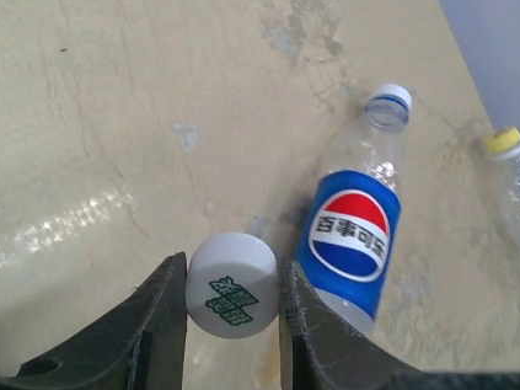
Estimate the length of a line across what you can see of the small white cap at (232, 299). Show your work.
True size ≈ 3.2 cm
Opposite edges: (232, 233), (232, 337)
Size in pixels = 337 - 233 = 104 px
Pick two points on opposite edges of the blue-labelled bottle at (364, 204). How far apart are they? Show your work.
True size ≈ 5.2 cm
Opposite edges: (316, 192), (400, 213)
Size in pixels = √((400 - 316)² + (213 - 192)²) = 87 px
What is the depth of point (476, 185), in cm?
44.9
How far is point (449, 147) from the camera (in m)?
0.434
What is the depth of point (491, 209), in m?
0.459
